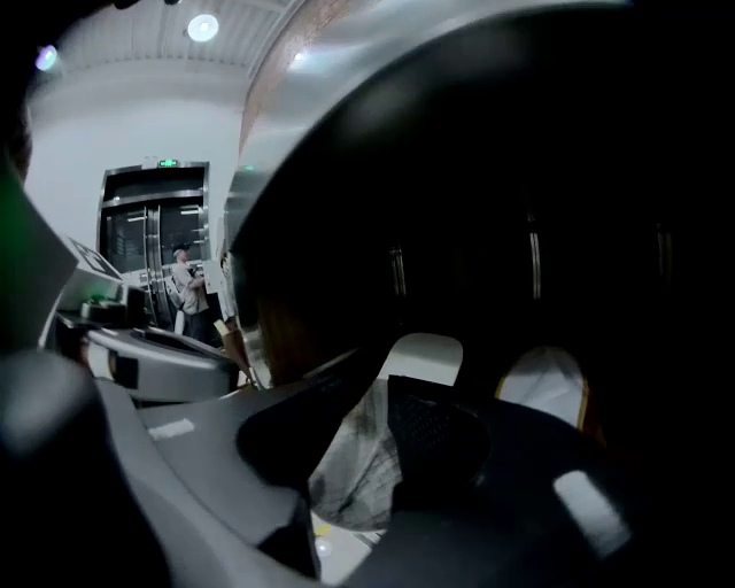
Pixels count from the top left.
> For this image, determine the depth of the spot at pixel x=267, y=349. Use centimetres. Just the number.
25.0
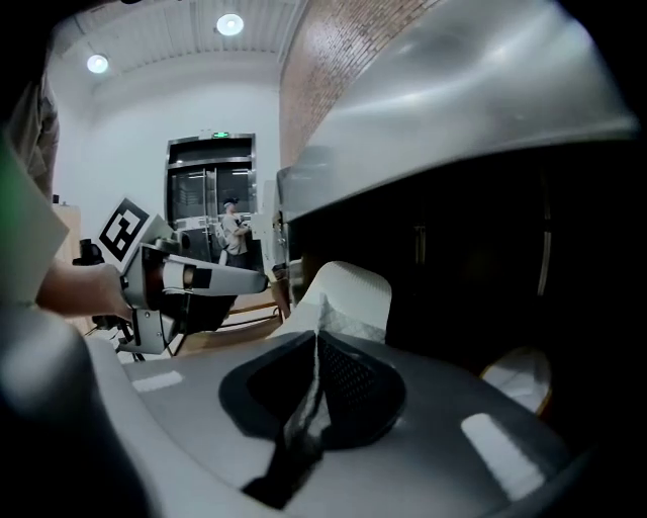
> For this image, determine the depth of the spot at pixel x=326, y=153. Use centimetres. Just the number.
10.9
